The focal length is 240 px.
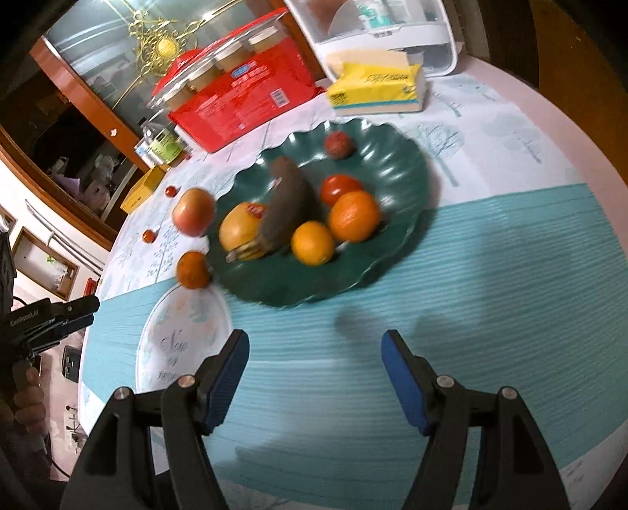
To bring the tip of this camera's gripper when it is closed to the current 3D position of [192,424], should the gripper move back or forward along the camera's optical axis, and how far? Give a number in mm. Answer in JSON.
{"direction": "back", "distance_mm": 76}

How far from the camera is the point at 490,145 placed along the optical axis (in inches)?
7.23

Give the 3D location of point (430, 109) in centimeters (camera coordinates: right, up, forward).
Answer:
(15.8, 22.0, 24.6)

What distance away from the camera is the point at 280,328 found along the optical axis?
193 millimetres

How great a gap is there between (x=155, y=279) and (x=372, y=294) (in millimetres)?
338

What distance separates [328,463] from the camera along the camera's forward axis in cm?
12.7

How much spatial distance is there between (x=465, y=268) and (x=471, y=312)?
33 millimetres

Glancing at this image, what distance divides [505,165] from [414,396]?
23.6 cm

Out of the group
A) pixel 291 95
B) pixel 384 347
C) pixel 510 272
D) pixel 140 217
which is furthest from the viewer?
pixel 140 217

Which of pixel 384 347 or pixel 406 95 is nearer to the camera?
pixel 384 347

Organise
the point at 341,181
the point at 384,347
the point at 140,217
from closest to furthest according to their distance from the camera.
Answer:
the point at 384,347 → the point at 341,181 → the point at 140,217

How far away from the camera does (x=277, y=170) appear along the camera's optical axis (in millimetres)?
235

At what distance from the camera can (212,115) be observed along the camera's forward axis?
37.8 centimetres

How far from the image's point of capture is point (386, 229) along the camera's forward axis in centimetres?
17.6

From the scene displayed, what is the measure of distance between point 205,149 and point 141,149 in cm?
37.8

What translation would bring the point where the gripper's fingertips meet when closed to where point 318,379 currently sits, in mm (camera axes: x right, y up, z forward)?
(1, -42, 31)

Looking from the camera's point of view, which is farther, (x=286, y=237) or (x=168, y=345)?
(x=168, y=345)

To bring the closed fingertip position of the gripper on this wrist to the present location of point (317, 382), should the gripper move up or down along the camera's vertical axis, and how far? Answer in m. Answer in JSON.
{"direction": "down", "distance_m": 0.044}

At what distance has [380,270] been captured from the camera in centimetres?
17.9

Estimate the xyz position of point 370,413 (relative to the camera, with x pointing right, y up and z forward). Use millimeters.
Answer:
(36, -94, 135)

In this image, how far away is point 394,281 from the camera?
171 mm

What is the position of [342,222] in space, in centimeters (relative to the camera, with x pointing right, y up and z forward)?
(2.0, 3.5, 17.3)

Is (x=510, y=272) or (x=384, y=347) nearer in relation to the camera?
(x=384, y=347)

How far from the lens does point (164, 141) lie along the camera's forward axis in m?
0.517

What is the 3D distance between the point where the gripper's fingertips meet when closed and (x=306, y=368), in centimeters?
5.4

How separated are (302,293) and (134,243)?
1.712 ft

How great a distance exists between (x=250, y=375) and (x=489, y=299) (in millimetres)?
195
